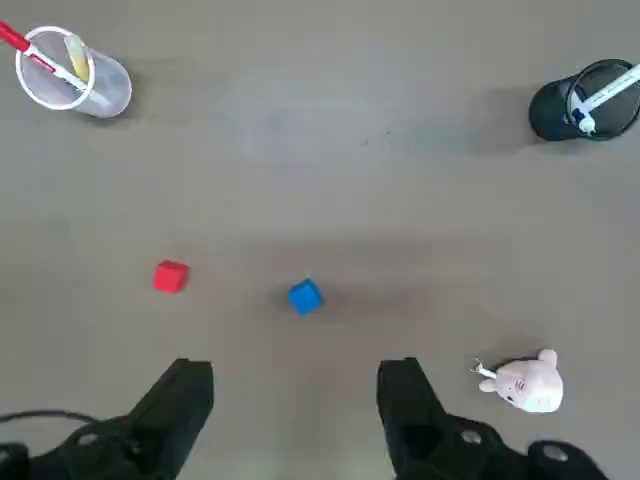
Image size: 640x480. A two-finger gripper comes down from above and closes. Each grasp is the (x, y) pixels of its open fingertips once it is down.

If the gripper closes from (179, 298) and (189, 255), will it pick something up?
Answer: Yes

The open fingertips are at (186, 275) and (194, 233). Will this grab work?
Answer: No

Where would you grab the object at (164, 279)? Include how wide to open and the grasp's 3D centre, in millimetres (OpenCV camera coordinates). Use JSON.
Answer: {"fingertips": [[176, 294], [179, 254]], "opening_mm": 63, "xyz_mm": [-217, 46, 576]}

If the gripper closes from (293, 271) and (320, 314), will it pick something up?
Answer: Yes

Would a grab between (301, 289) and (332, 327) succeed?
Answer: No

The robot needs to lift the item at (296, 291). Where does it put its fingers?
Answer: [[289, 302], [323, 283]]

